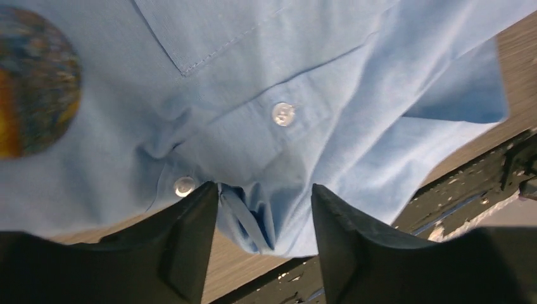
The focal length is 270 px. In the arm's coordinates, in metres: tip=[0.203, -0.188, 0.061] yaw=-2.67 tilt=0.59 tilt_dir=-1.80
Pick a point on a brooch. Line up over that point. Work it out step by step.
Brooch: pixel (31, 82)
Spot straight below the gripper: (262, 186)
Error right in the image ≈ -0.082 m
Error up in the image ≈ 0.063 m
Image right, in the arm's axes = (cos(yaw), sin(yaw)) = (cos(-2.67), sin(-2.67)) = (-0.891, -0.454)
Image up, in the arm's axes = (-sin(yaw), cos(yaw)) = (0.454, -0.891)
Move = error right × image right + error up × image up = -0.082 × (-0.891, -0.454) + 0.063 × (0.454, -0.891) = (0.102, -0.019) m
New position = tip + move = (0.203, -0.188) + (0.102, -0.019) = (0.305, -0.207) m
Distance to move = √(0.102² + (-0.019)²) = 0.104 m
Lined up to begin with (within 0.02 m)? 0.104 ≥ 0.02, so no
